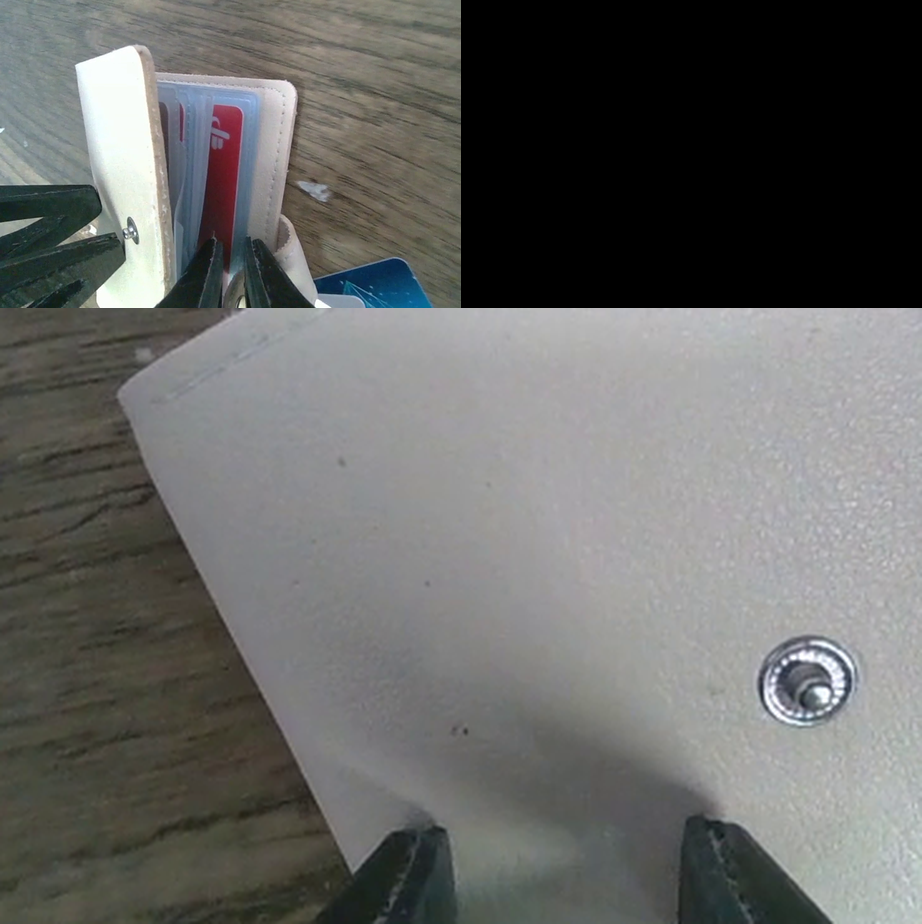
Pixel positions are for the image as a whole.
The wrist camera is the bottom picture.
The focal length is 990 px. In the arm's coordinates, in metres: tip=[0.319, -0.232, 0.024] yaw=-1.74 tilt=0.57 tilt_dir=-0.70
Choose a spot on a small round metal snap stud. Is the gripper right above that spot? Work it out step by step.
Small round metal snap stud: at (807, 684)
Going straight down, the gripper lands at: (566, 887)
Error right in the picture ≈ 0.020 m
Error up in the picture ≈ 0.020 m
Picture right, in the arm's axes = (cos(yaw), sin(yaw)) = (cos(-1.74), sin(-1.74)) = (-0.168, -0.986)
Picture up, in the arm's axes = (-sin(yaw), cos(yaw)) = (0.986, -0.168)
Move = error right × picture right + error up × picture up = 0.020 × (-0.168, -0.986) + 0.020 × (0.986, -0.168) = (0.016, -0.023) m
New position = tip + move = (0.319, -0.232) + (0.016, -0.023) = (0.335, -0.255) m
Distance to move = √(0.016² + (-0.023)²) = 0.028 m
Lined up (within 0.02 m)? 0.028 ≥ 0.02, so no
